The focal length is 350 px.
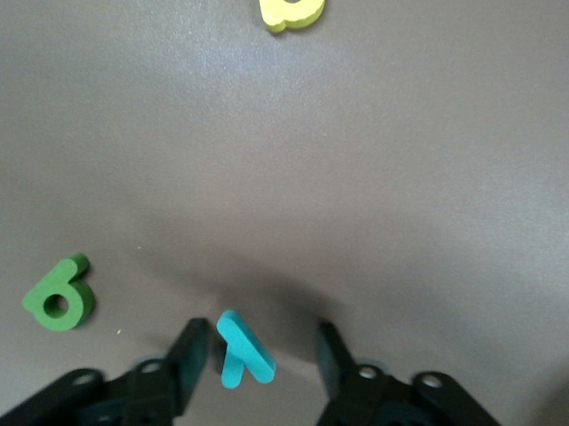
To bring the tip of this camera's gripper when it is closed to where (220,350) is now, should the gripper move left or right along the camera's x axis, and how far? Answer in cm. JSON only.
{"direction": "left", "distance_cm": 1.9}

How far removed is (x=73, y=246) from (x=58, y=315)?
0.031 meters

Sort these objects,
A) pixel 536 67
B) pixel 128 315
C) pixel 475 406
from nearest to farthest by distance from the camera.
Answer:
pixel 475 406
pixel 536 67
pixel 128 315

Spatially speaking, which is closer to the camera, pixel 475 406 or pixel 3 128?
pixel 475 406

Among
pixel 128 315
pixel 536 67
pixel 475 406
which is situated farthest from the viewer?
pixel 128 315

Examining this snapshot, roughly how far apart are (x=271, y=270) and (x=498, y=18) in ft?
0.440

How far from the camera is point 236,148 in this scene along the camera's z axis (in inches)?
5.59

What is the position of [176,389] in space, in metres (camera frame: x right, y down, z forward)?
(-0.040, 0.063, 0.123)

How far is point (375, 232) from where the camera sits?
0.145m

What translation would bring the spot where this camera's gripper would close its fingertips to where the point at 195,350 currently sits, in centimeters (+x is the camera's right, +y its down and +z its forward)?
(-2.8, -0.2, -1.8)

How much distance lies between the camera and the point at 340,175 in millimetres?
142

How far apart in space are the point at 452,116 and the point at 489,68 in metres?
0.023

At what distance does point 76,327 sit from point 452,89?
19.2cm

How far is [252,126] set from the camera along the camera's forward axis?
0.140 m

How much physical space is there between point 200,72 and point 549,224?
0.514ft

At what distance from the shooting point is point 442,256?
145mm

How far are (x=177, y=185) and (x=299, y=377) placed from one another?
0.101 metres

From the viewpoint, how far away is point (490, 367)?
0.151 meters

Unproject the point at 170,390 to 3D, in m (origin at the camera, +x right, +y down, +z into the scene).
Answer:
(-0.039, 0.059, 0.114)

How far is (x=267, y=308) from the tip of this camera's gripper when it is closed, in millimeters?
22

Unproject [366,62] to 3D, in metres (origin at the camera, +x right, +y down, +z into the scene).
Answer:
(0.032, -0.060, 0.135)

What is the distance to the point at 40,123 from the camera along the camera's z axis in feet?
0.470

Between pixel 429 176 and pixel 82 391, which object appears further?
pixel 429 176

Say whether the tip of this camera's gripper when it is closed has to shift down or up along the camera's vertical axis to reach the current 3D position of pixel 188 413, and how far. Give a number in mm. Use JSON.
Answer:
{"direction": "down", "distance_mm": 34}

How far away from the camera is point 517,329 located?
14.8 cm

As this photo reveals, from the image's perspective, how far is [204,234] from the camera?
148 millimetres
